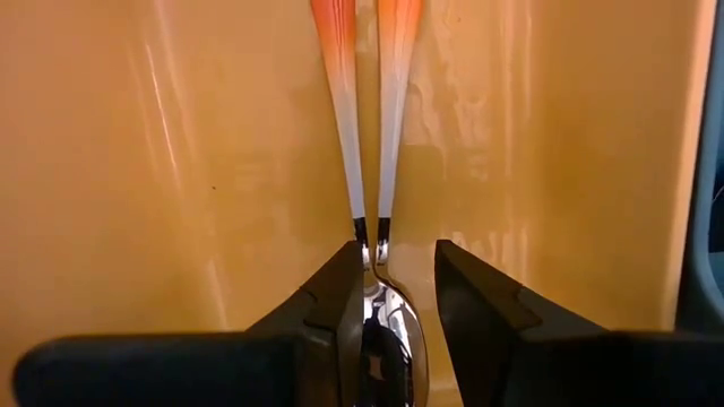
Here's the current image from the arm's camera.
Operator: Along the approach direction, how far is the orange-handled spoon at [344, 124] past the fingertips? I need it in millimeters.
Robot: 17 millimeters
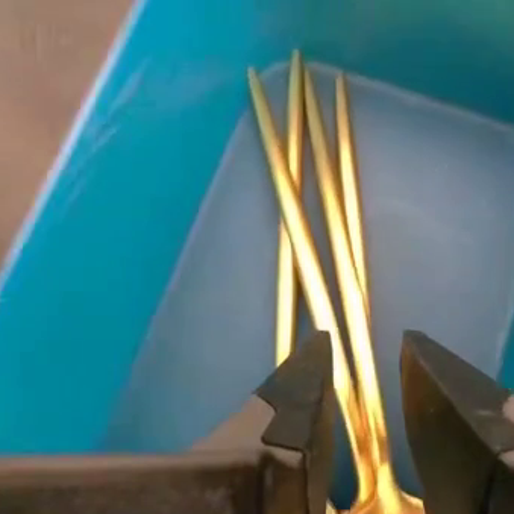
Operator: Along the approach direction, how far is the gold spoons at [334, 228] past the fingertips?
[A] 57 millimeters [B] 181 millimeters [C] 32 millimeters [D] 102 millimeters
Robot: A
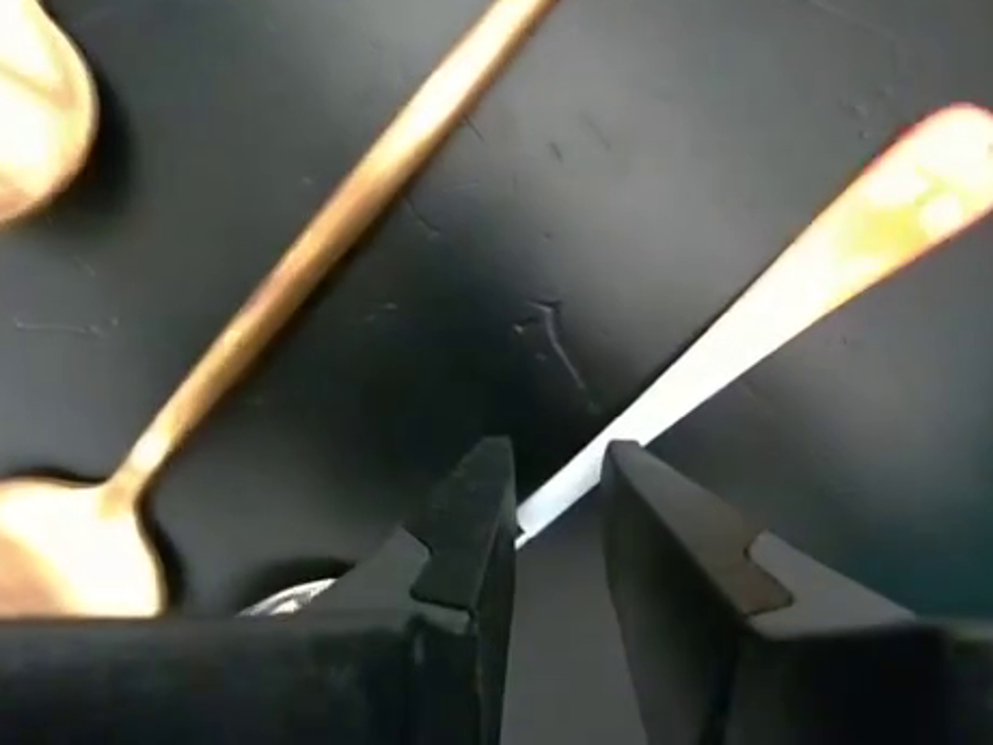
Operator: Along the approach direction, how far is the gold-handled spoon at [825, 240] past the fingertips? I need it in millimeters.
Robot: 10 millimeters
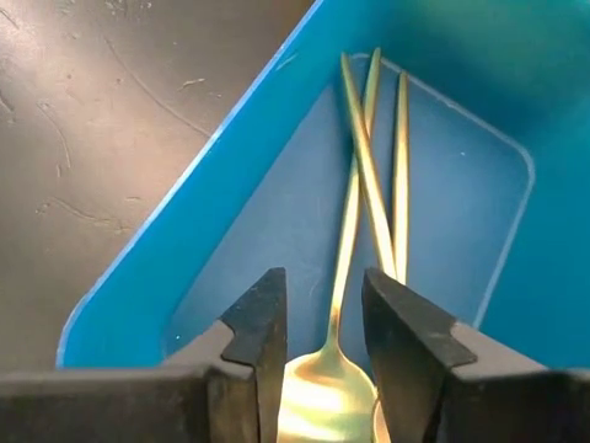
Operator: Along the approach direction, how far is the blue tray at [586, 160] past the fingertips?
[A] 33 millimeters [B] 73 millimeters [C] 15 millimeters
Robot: B
